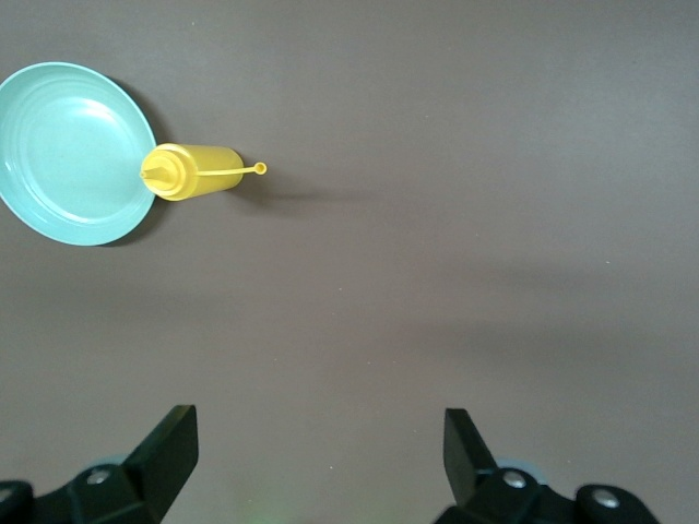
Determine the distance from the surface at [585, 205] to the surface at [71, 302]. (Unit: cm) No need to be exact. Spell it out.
Sixty-five centimetres
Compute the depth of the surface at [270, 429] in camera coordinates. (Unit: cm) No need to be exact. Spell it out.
Fifty-eight centimetres
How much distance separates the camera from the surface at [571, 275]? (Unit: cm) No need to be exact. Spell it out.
Fifty-one centimetres
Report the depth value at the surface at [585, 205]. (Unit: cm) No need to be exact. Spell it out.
Forty-nine centimetres
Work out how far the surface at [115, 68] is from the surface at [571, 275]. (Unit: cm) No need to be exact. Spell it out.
Fifty-eight centimetres
